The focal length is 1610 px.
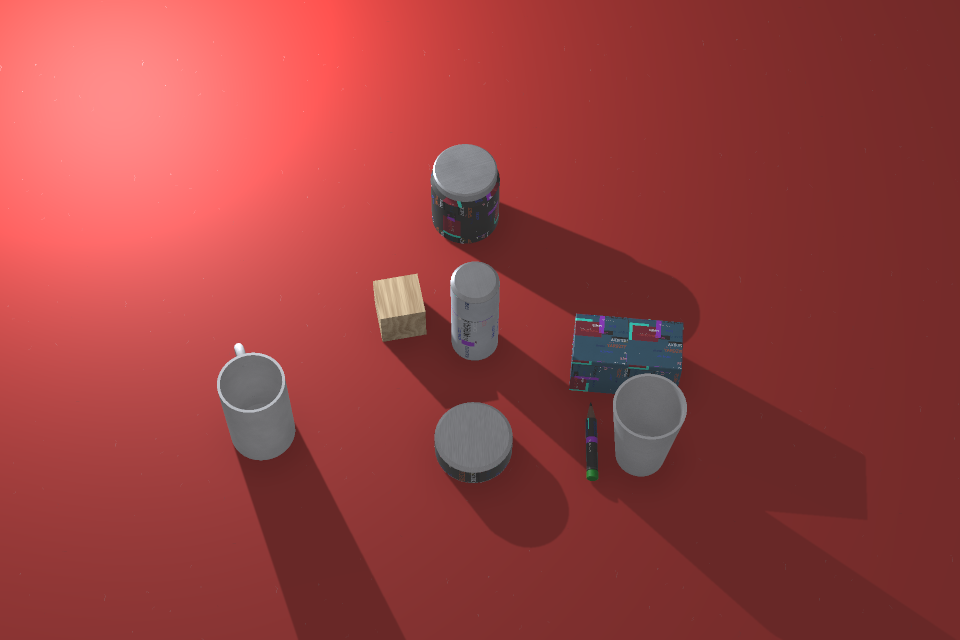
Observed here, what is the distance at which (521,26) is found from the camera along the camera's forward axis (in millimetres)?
2078

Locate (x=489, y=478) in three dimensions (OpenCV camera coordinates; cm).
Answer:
(1.0, 17.2, 174.4)

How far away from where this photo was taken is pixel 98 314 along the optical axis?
1.855m

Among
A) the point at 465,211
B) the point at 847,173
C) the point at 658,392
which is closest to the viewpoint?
the point at 658,392

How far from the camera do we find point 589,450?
175.7 centimetres

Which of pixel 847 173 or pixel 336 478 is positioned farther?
pixel 847 173

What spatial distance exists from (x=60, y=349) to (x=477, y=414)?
1.597ft

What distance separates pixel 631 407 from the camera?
1.731 metres

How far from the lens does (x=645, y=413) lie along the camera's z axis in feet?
5.726

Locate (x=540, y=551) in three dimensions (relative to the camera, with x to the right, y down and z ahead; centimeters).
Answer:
(6.4, 24.6, 171.0)

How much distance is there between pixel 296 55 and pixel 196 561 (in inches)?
27.24

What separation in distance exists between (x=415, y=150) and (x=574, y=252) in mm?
242

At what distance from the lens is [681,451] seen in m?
1.771

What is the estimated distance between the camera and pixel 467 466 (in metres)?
1.722

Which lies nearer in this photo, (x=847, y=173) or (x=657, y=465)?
(x=657, y=465)

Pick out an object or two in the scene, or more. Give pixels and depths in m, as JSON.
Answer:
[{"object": "jar", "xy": [465, 193], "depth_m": 1.822}, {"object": "mug", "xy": [252, 392], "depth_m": 1.768}]

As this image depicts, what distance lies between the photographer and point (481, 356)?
1.817m

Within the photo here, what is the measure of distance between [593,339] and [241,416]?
39.1 centimetres
